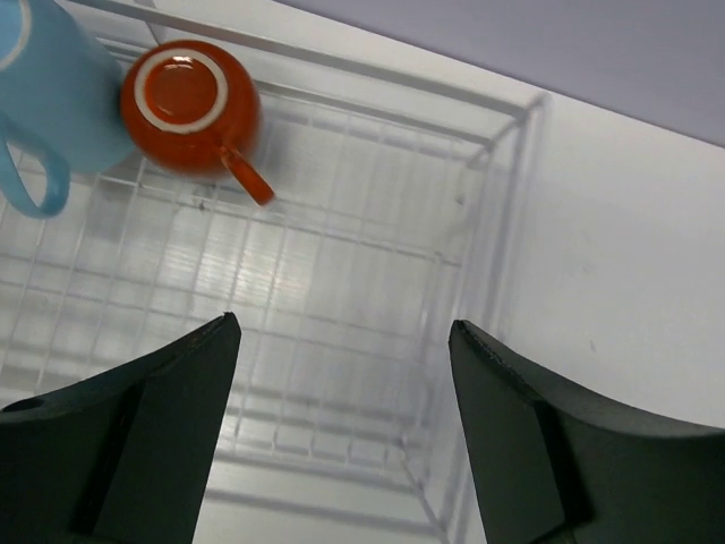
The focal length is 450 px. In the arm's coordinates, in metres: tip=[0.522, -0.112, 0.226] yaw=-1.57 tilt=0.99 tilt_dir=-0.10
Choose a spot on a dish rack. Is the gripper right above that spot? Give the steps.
Dish rack: at (383, 243)
Spot straight below the gripper: (315, 324)
Gap right in the image ≈ 0.054 m
Gap up in the image ≈ 0.066 m
Image right, in the arm's axes = (cos(yaw), sin(yaw)) = (cos(-1.57), sin(-1.57)) = (0.001, -1.000)
Image up, in the arm's axes = (-sin(yaw), cos(yaw)) = (1.000, 0.001)
Move = gap right · image right + gap up · image up = 0.054 · (0.001, -1.000) + 0.066 · (1.000, 0.001) = (0.066, -0.054) m
Goal = tip + move = (0.522, -0.112) + (0.066, -0.054) = (0.588, -0.166) m
Distance to move = √(0.066² + (-0.054)²) = 0.085 m
Lined up (within 0.02 m)? 0.085 ≥ 0.02, so no
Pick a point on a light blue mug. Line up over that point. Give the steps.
Light blue mug: at (61, 79)
Spot straight below the gripper: (315, 324)
Gap right in the image ≈ -0.141 m
Gap up in the image ≈ 0.126 m
Image right, in the arm's axes = (cos(yaw), sin(yaw)) = (cos(-1.57), sin(-1.57)) = (0.001, -1.000)
Image up, in the arm's axes = (-sin(yaw), cos(yaw)) = (1.000, 0.001)
Move = gap right · image right + gap up · image up = -0.141 · (0.001, -1.000) + 0.126 · (1.000, 0.001) = (0.126, 0.141) m
Goal = tip + move = (0.522, -0.112) + (0.126, 0.141) = (0.648, 0.029) m
Distance to move = √(0.126² + 0.141²) = 0.189 m
Lined up to begin with (within 0.02 m)? 0.189 ≥ 0.02, so no
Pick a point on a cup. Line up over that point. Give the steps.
Cup: at (189, 99)
Spot straight below the gripper: (315, 324)
Gap right in the image ≈ -0.079 m
Gap up in the image ≈ 0.127 m
Image right, in the arm's axes = (cos(yaw), sin(yaw)) = (cos(-1.57), sin(-1.57)) = (0.001, -1.000)
Image up, in the arm's axes = (-sin(yaw), cos(yaw)) = (1.000, 0.001)
Move = gap right · image right + gap up · image up = -0.079 · (0.001, -1.000) + 0.127 · (1.000, 0.001) = (0.127, 0.079) m
Goal = tip + move = (0.522, -0.112) + (0.127, 0.079) = (0.649, -0.033) m
Distance to move = √(0.127² + 0.079²) = 0.150 m
Lined up to begin with (within 0.02 m)? 0.150 ≥ 0.02, so no
